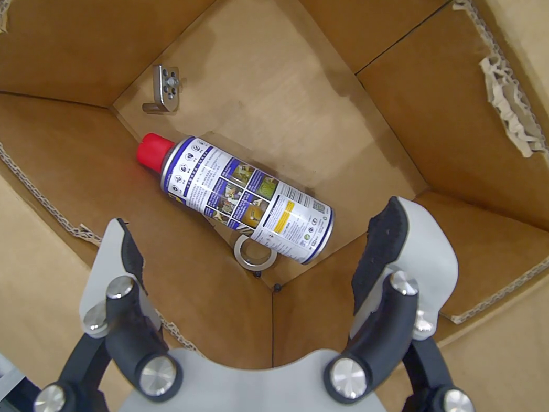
Operator: Does the left side of the frame lie nearer to the small metal bracket at <166, 90> than the right side does?
Robot: yes
Operator: If this photo were flipped upside down, would the spray can at <246, 200> appear above the small metal bracket at <166, 90>?
Robot: yes
